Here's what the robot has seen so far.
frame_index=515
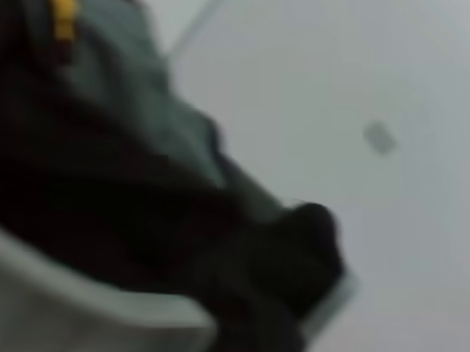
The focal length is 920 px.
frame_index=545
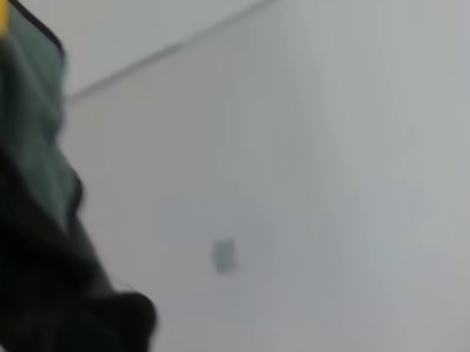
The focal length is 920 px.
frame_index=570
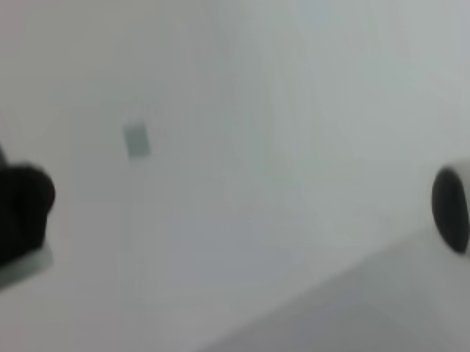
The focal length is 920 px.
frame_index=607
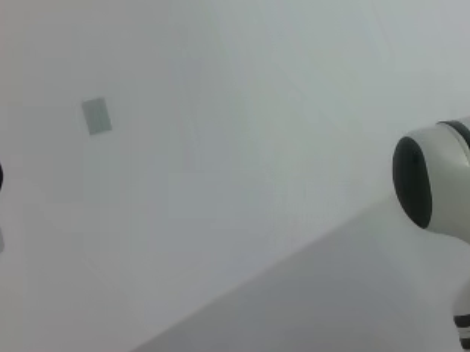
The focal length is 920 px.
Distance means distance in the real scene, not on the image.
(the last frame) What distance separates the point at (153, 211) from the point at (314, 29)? 8.2 inches.
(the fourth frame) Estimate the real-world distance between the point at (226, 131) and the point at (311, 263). 14.5 inches.
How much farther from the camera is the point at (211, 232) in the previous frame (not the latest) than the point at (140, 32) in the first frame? 13.4 inches.
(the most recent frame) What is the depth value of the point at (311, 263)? 43.7 inches.
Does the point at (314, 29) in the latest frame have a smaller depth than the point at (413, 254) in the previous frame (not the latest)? Yes.
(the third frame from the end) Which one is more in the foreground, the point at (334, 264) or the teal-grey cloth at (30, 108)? The teal-grey cloth at (30, 108).
